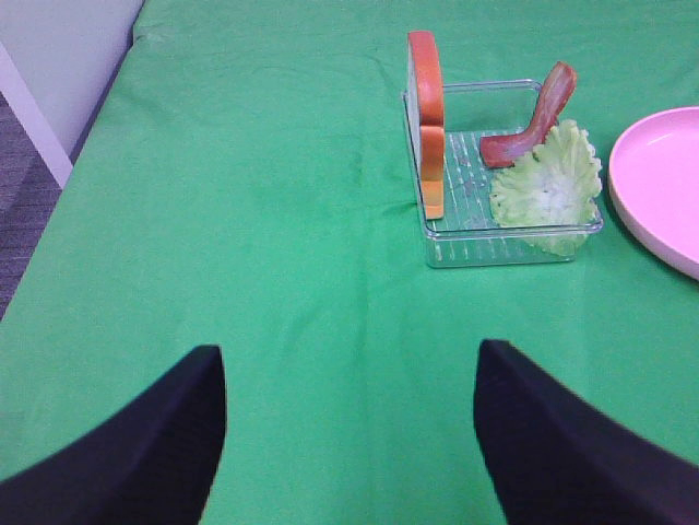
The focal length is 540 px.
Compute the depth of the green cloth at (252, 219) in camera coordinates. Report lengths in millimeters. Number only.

486

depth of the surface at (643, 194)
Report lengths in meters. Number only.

0.476

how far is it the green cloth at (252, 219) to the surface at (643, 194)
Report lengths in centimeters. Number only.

34.6

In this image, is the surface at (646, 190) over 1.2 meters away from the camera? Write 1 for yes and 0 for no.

0

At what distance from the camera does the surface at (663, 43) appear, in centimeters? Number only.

64.2

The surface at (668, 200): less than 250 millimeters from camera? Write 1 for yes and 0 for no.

0

